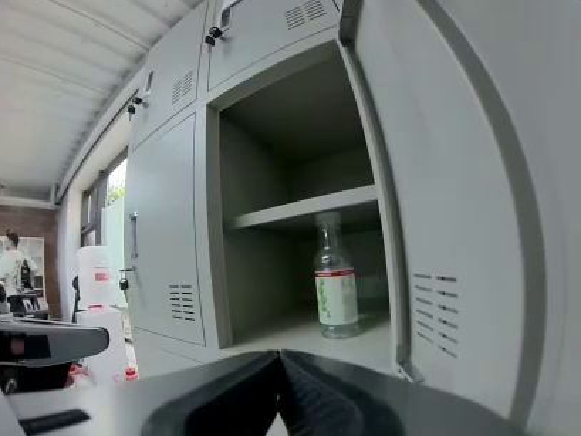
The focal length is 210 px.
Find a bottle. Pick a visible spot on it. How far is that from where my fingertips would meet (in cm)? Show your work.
Where the fingertips would meet: at (266, 348), depth ~ 10.7 cm
Bottle: at (335, 277), depth ~ 30.8 cm
Forward = object depth - fingertip depth = 30.8 - 10.7 = 20.1 cm
Right of the fingertips ~ 9.0 cm
Down from the fingertips ~ -0.9 cm
Total distance = sqrt(forward**2 + right**2 + down**2) = sqrt(20.1**2 + 9.0**2 + (-0.9)**2) = 22.0 cm
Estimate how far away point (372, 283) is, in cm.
56.3
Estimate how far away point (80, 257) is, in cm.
121.5
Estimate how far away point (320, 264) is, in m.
0.334
